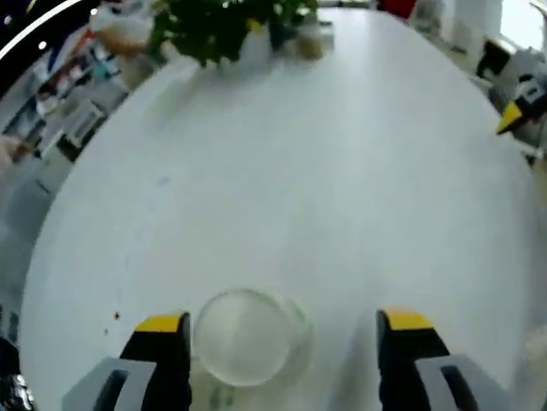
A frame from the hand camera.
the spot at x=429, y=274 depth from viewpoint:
6.2 inches
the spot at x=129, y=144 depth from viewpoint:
16.6 inches
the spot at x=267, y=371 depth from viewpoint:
3.2 inches
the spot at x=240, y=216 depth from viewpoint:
9.3 inches
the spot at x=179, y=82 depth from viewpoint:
22.4 inches
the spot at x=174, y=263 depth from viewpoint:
8.7 inches
